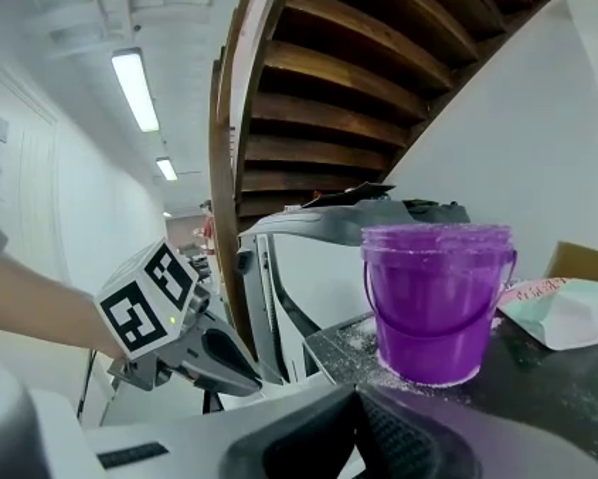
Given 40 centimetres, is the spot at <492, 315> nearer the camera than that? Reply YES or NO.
YES

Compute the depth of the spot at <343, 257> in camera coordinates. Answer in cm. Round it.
52 centimetres.

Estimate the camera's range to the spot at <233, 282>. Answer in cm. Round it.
Close to 159 centimetres.

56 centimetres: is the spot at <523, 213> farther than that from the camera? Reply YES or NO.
YES

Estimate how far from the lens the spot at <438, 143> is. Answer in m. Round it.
Depth: 1.31 metres.

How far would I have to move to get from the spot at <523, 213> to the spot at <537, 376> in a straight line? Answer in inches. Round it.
About 50 inches.

